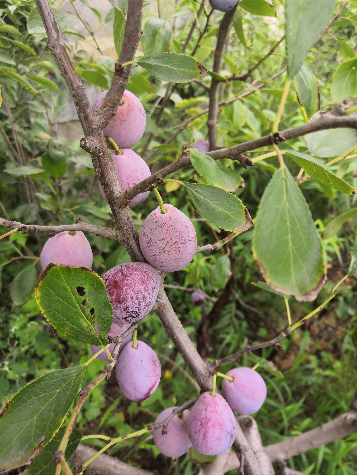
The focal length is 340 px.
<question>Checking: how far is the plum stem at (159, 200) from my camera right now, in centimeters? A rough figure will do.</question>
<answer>Approximately 23 cm</answer>
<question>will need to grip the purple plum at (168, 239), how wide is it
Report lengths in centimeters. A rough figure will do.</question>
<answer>Approximately 4 cm</answer>
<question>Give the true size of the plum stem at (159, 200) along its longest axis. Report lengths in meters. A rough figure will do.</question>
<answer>Approximately 0.02 m</answer>
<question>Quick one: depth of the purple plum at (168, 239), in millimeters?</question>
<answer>Approximately 240 mm</answer>
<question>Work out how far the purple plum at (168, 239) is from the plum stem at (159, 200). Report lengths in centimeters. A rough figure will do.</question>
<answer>Approximately 3 cm</answer>
